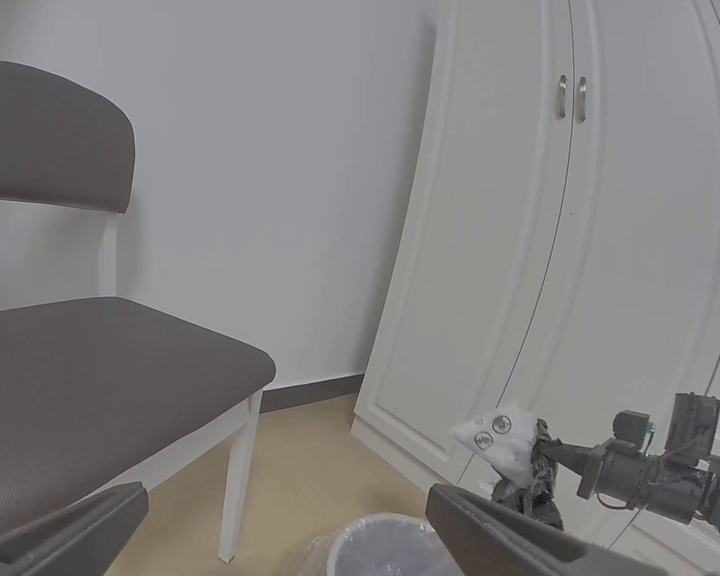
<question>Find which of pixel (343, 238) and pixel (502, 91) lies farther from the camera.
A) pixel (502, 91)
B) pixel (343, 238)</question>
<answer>B)</answer>
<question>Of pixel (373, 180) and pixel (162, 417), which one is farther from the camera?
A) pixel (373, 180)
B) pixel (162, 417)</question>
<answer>A)</answer>
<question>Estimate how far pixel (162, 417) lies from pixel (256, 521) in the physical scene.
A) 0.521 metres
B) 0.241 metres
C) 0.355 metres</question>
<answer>A)</answer>
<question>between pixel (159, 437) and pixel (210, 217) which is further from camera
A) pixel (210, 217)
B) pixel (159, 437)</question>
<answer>A)</answer>
